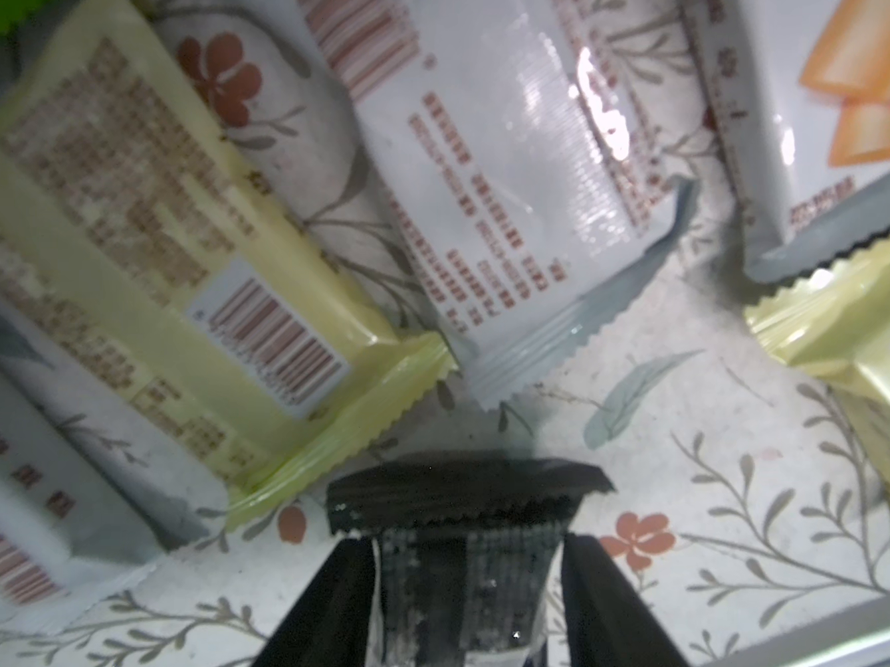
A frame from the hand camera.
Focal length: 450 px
Right now, the black cookie packet at (466, 598) is 8 mm from the gripper tips.
